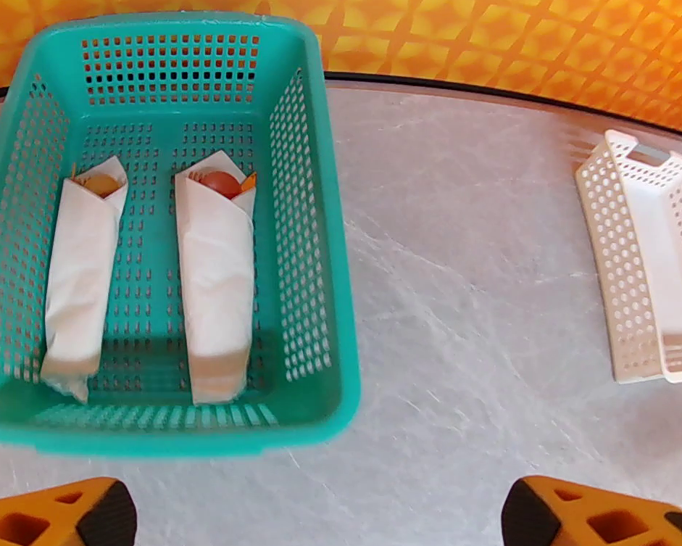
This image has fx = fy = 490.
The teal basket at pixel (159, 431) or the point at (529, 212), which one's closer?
teal basket at pixel (159, 431)
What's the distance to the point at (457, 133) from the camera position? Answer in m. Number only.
0.528
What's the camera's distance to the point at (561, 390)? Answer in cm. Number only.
44.7
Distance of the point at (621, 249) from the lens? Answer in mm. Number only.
466
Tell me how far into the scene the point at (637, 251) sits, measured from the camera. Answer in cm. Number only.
44.1
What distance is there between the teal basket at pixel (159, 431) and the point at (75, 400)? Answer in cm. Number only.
11.9
